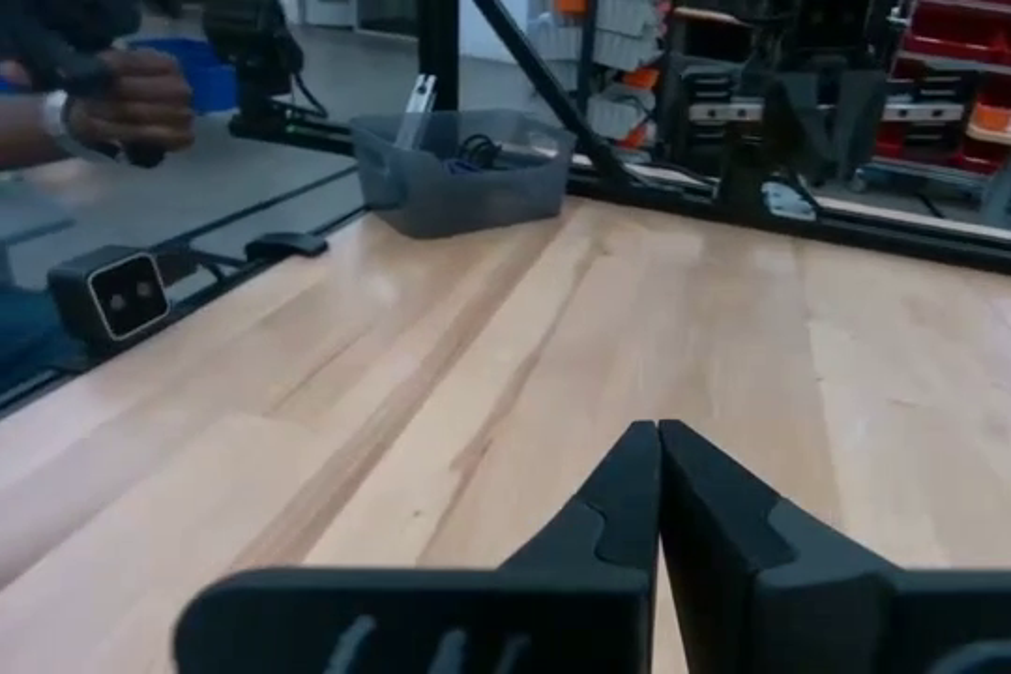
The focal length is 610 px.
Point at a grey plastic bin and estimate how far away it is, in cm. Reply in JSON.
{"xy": [435, 203], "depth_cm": 53.1}
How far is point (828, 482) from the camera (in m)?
0.324
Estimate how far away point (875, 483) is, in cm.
32.6
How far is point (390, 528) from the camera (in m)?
0.266
